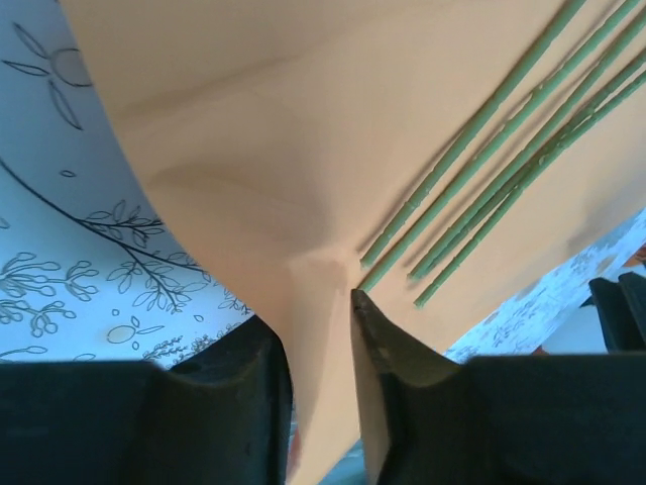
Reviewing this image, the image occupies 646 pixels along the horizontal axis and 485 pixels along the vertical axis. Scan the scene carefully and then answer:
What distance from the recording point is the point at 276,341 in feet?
0.308

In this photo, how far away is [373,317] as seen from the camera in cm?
10.6

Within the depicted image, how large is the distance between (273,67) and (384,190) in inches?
3.01

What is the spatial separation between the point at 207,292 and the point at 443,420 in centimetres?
11.8

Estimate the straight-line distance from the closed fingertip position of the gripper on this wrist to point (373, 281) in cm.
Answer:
6.1

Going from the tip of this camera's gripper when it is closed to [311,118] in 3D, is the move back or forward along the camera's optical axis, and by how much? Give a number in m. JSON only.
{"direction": "back", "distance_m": 0.027}

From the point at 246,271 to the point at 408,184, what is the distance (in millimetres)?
79

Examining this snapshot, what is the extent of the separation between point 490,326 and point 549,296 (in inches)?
5.38

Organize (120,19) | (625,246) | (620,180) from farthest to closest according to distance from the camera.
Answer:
(625,246) → (620,180) → (120,19)

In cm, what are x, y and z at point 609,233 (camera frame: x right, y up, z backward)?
(34.1, 1.1, -45.9)

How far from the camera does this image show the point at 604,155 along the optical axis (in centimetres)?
28.6

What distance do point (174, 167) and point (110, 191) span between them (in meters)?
0.017

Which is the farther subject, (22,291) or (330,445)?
(330,445)

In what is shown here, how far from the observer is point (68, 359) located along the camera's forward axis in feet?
0.428

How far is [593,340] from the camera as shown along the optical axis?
2.406 feet

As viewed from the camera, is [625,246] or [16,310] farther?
[625,246]

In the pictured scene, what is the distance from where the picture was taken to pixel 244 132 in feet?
0.370

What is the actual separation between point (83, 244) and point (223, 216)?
1.59 inches

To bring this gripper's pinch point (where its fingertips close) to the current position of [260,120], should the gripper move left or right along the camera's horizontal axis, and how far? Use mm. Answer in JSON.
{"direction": "left", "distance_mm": 18}

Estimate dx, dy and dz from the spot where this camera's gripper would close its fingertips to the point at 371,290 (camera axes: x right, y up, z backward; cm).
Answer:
(2.7, -0.7, -6.5)

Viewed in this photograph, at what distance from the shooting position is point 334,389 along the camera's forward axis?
25.0 cm

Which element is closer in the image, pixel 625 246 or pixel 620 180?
pixel 620 180

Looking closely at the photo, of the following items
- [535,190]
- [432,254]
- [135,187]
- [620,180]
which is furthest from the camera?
[620,180]

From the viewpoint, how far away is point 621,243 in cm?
54.2

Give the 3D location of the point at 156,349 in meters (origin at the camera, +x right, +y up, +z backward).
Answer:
(-0.062, -0.041, -0.151)

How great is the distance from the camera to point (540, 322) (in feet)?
1.889

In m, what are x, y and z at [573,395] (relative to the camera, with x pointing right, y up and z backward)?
(0.020, -0.012, -0.031)
